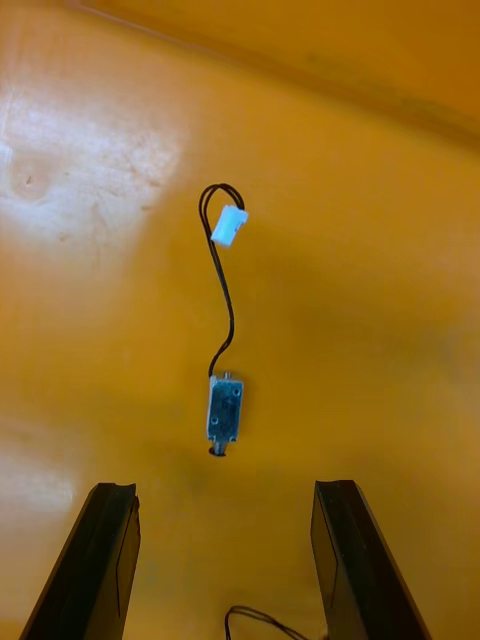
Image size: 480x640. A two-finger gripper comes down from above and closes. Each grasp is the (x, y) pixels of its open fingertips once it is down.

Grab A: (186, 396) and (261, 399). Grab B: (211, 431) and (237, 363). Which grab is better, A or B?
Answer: A

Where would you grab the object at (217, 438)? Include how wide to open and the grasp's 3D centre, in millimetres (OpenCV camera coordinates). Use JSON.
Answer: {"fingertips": [[176, 399], [271, 397]], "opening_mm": 33, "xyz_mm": [-2, 30, 135]}

